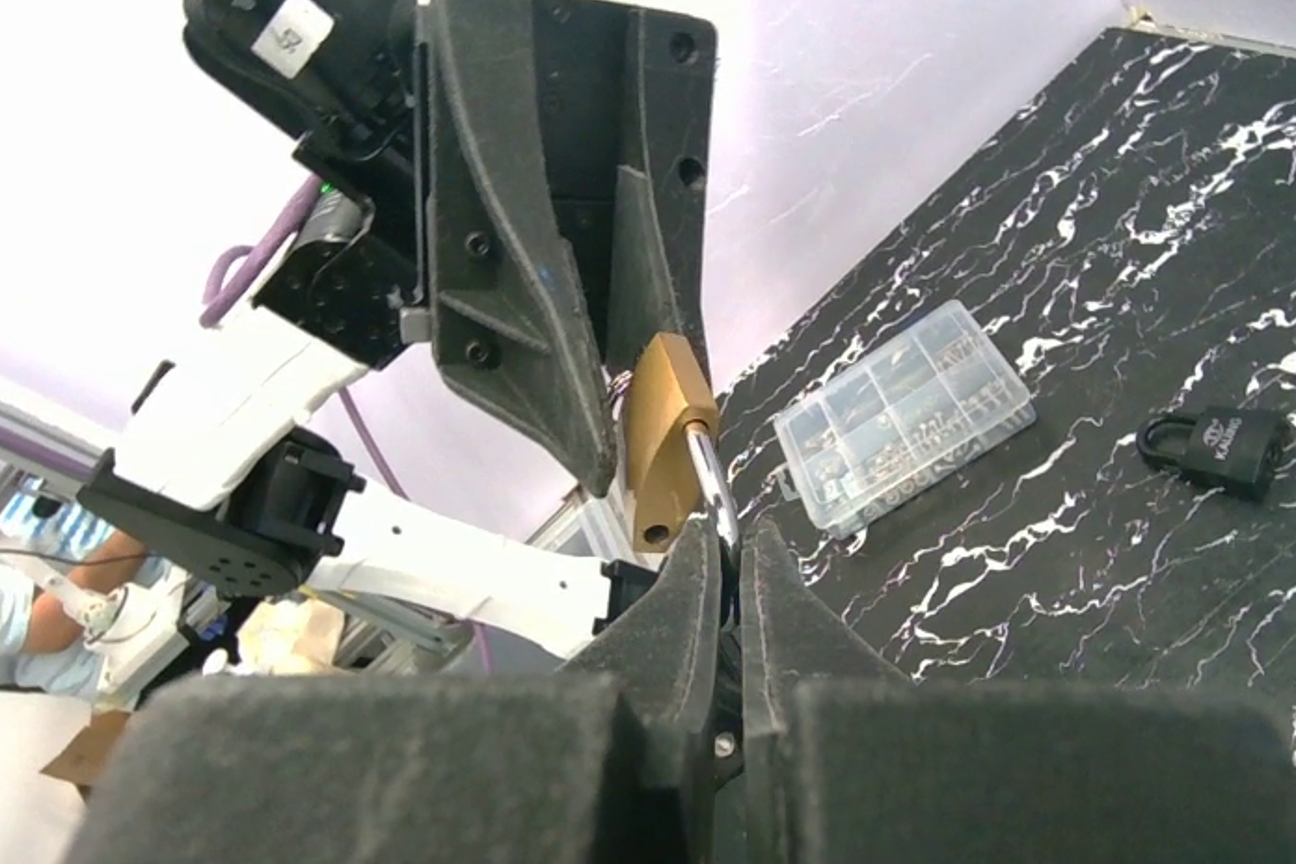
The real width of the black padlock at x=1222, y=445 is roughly 5.3 cm.
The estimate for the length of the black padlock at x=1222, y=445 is 8.9 cm.
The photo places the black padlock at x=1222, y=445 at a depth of 52.5 cm.
